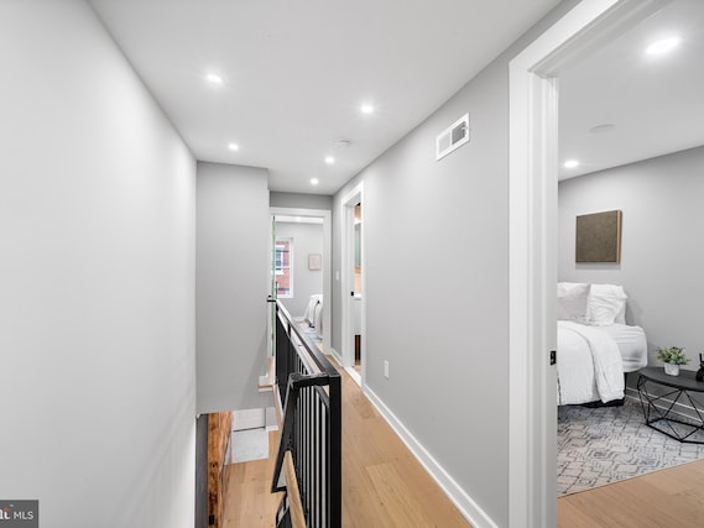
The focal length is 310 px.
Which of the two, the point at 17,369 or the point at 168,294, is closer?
the point at 17,369

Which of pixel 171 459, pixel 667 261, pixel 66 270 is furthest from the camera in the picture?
pixel 667 261

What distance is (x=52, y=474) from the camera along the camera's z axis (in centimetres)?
106

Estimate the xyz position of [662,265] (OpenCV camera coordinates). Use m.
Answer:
(3.33, 0.01, 3.36)

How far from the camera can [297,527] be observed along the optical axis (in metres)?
1.65

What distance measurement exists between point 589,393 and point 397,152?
2.73m

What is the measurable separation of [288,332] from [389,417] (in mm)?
1274

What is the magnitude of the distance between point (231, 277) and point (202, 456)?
213 cm

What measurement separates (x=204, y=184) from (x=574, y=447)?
4.32 metres

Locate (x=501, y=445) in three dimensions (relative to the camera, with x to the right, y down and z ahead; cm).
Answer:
(75, 91, 156)

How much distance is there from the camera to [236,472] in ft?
13.4

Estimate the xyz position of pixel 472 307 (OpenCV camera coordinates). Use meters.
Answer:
(0.69, 0.25, 1.80)

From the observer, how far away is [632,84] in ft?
6.55

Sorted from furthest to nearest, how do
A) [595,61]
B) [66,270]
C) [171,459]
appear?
1. [171,459]
2. [595,61]
3. [66,270]

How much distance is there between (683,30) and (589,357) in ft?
8.02

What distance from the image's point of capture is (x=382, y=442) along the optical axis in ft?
8.36

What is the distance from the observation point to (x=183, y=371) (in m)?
2.86

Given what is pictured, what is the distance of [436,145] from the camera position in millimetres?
2166

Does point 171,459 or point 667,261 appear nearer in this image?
point 171,459

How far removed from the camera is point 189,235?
10.2 ft

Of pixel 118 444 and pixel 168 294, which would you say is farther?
pixel 168 294

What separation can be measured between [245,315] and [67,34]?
9.60ft

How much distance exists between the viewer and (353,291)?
420 centimetres
